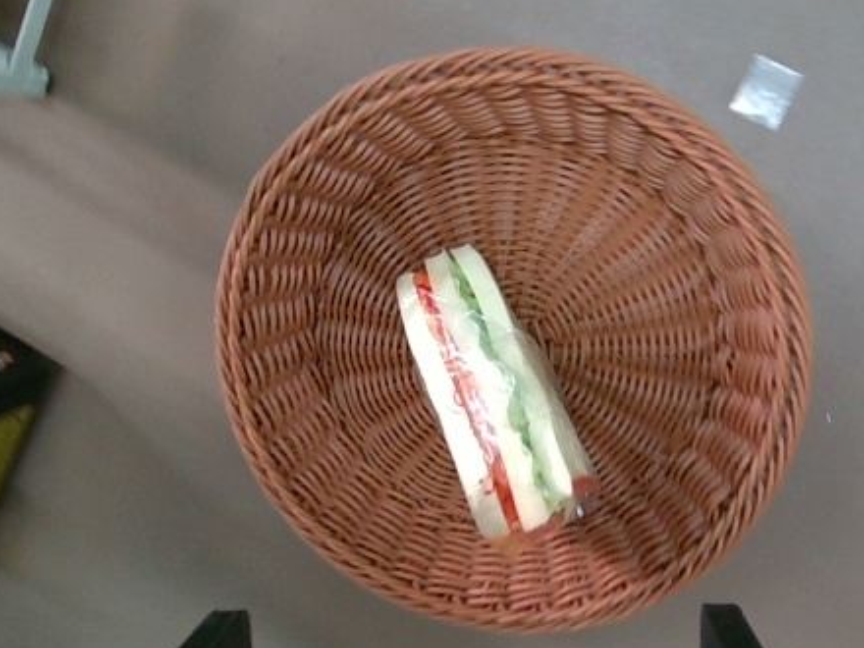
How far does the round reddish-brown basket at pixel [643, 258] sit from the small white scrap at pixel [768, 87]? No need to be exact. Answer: I get 4 in.
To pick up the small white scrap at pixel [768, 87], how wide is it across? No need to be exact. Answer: Probably around 1 in.
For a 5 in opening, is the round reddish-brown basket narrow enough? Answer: Nope
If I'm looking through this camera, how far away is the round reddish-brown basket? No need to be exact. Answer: Maybe 16 in.
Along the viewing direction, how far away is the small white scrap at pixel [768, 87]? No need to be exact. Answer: 15 in.
